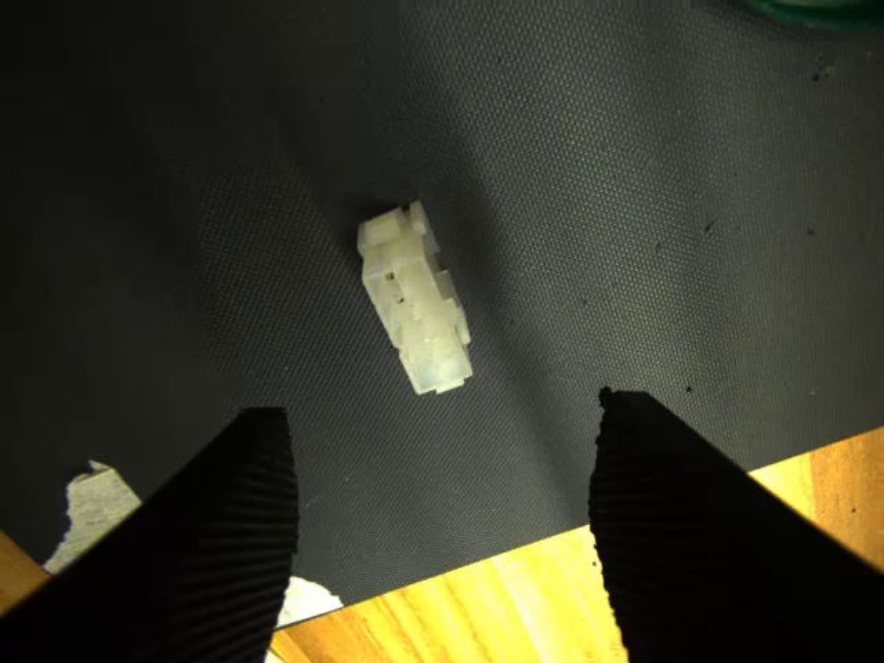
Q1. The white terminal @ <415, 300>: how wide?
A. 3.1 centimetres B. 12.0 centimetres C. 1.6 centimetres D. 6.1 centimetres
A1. C

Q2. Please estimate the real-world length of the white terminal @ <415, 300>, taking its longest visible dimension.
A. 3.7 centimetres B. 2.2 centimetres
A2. A

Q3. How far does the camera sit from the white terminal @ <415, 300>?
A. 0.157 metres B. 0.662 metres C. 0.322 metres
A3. A

